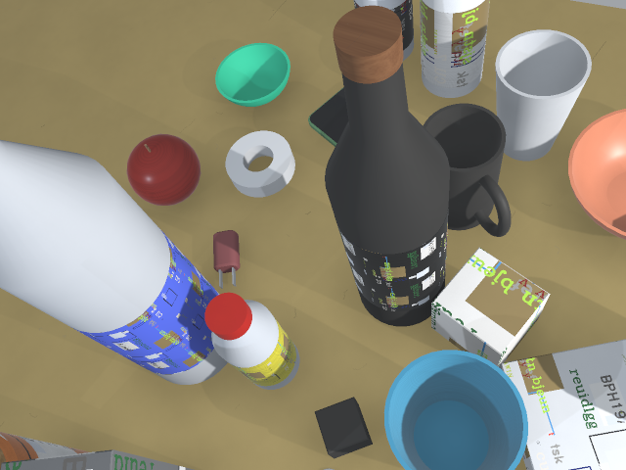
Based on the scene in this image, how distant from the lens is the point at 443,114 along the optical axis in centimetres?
47.4

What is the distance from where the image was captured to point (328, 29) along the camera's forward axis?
2.206 ft

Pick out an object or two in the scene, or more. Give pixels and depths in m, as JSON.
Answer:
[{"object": "box", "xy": [487, 307], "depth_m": 0.429}, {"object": "bottle", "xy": [386, 176], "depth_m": 0.312}]

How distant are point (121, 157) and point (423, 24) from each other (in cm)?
35.0

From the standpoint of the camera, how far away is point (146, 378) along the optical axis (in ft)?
1.707

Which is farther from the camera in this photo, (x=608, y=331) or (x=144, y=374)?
(x=144, y=374)

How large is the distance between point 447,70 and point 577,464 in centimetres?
36.2

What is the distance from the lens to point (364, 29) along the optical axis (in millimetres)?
252

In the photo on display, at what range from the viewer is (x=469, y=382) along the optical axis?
1.373ft

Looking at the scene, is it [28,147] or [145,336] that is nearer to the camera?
[28,147]

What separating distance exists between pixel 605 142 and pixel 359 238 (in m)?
0.295

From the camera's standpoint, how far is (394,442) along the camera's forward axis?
14.70 inches

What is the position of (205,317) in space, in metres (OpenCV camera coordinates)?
(-0.073, 0.056, 0.393)

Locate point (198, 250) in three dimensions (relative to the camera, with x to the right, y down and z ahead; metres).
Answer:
(-0.114, 0.015, 0.571)

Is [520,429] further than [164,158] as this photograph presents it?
No

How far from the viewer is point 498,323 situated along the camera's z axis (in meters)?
0.422

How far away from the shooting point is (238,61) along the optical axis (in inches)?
25.63

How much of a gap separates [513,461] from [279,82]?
0.451m
